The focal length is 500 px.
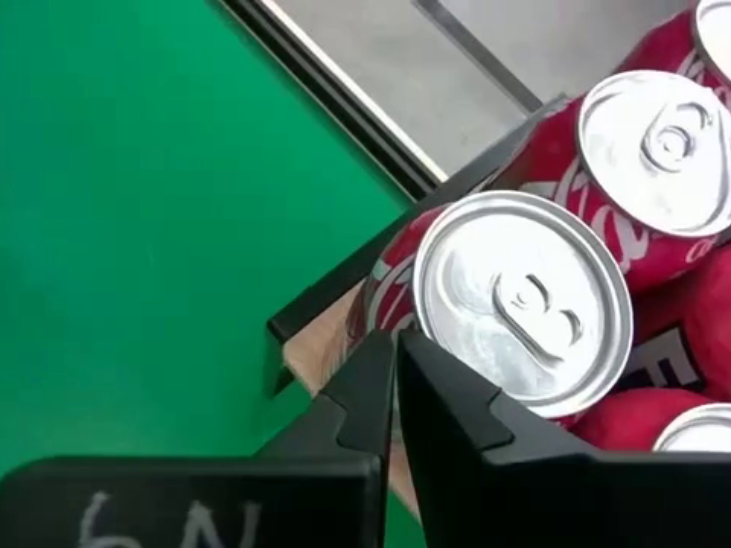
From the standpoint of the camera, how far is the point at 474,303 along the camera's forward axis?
111mm

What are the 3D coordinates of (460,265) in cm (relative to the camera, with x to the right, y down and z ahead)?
(2.2, -0.2, 11.4)

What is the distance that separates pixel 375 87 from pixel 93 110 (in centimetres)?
127.5

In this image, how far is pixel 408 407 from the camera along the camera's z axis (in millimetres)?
90

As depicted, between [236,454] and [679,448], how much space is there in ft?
0.951

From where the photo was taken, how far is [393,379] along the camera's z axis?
83mm

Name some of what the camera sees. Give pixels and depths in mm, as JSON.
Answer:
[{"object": "red Coca-Cola can", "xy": [520, 305], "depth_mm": 112}]

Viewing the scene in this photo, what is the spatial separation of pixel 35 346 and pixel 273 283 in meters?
0.169

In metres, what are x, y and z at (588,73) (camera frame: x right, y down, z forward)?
(0.803, -0.721, 1.775)

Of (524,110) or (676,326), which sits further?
(524,110)

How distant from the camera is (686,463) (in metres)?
0.035

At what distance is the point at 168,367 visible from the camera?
347mm

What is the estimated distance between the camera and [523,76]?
5.609 feet

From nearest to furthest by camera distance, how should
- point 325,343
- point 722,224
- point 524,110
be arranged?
point 722,224
point 325,343
point 524,110

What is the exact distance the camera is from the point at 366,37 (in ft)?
5.387

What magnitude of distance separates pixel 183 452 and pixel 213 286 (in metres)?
0.119

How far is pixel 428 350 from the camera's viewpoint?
3.62 inches

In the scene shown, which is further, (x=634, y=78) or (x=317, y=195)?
(x=317, y=195)
